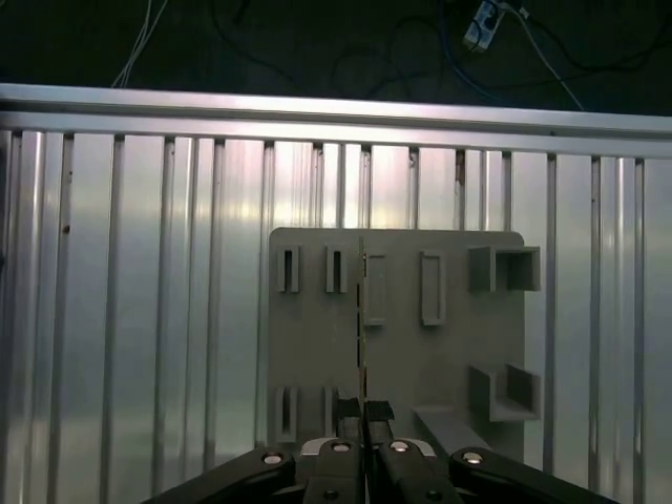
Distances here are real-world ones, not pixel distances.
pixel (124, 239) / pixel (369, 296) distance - 19.9 centimetres
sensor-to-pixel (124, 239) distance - 33.0 centimetres
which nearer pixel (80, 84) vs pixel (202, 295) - pixel (202, 295)
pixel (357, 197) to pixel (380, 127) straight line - 6.2 centimetres
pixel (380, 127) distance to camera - 34.5 centimetres
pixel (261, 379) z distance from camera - 33.1 centimetres
